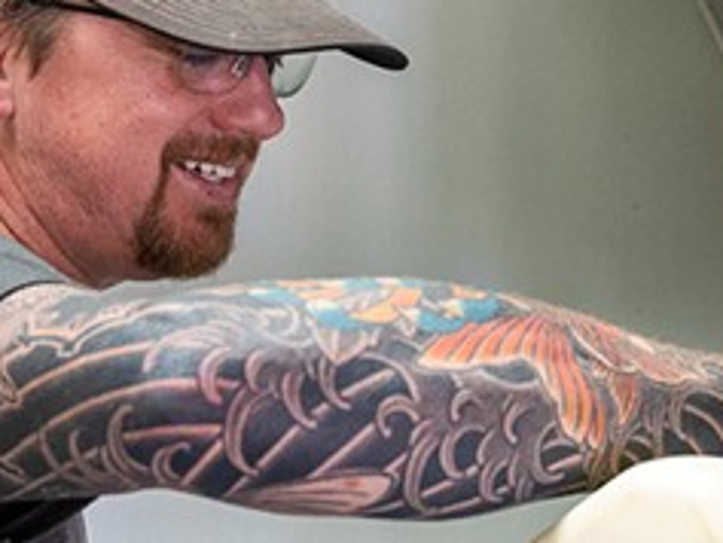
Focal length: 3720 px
As far as I can tell, the eyeglasses are two hundred eight centimetres from the camera.
The actual distance between the surface at (x=385, y=431) and the eyeglasses at (x=205, y=59) is close to sixty-four centimetres.
The distance from the camera to the surface at (x=385, y=431) is one hundred forty-nine centimetres.
The distance from the camera to the surface at (x=367, y=434) is one hundred forty-nine centimetres.
The Euclidean distance from the surface at (x=269, y=416) to the surface at (x=7, y=330) measures twelve centimetres.
Relative to the camera, the surface at (x=269, y=416) sits at a depth of one hundred forty-seven centimetres.
